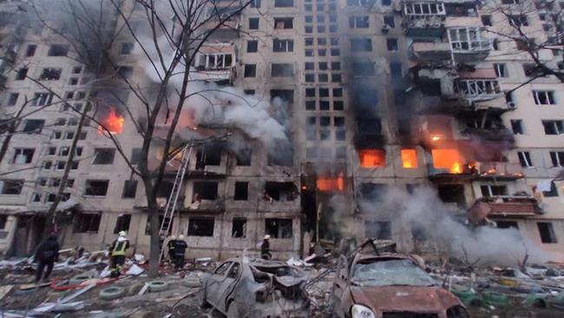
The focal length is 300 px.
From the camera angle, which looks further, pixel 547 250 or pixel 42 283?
pixel 547 250

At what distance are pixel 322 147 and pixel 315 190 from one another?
12.4ft

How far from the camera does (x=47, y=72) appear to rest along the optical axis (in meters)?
28.8

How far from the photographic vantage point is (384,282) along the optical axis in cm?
632

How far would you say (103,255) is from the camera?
1941 cm

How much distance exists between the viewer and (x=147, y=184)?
474 inches

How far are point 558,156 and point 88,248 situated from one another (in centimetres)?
3769

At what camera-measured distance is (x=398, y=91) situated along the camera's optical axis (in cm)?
2805

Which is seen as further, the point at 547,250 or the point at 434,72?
the point at 434,72

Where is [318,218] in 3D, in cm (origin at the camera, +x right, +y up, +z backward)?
(302, -486, -2466)

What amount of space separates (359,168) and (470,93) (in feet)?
39.0

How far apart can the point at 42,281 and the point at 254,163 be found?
15.6 m

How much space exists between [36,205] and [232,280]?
2419 centimetres

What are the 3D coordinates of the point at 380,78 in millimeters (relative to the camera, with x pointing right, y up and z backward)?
(9290, 7571, -28422)

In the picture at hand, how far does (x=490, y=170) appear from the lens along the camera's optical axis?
23.3 m

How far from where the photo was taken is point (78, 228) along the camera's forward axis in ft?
77.0

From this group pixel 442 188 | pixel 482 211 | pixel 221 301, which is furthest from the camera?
pixel 442 188

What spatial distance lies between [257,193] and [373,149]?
10526 millimetres

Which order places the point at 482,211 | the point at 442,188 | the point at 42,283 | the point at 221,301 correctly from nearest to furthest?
the point at 221,301 → the point at 42,283 → the point at 482,211 → the point at 442,188

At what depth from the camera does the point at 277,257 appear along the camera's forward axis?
2186cm

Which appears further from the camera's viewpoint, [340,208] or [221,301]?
[340,208]

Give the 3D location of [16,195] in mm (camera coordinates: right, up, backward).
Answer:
(-21308, -2964, -24219)

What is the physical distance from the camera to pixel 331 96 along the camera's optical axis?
2775 centimetres
